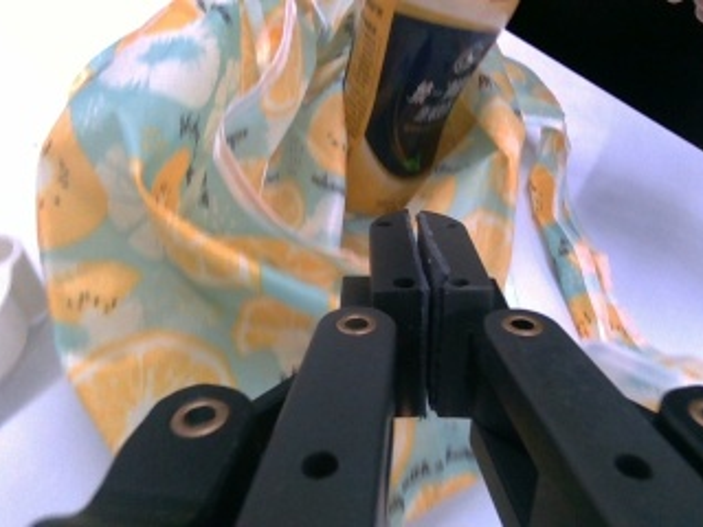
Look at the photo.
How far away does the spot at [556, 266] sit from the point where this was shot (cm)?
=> 27.2 centimetres
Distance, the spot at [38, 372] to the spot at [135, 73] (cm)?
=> 11.5 centimetres
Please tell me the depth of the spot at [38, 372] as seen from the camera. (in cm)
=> 18.3 centimetres
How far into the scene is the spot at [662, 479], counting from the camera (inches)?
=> 1.8 inches
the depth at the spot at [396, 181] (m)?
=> 0.232 metres
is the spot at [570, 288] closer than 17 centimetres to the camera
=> no
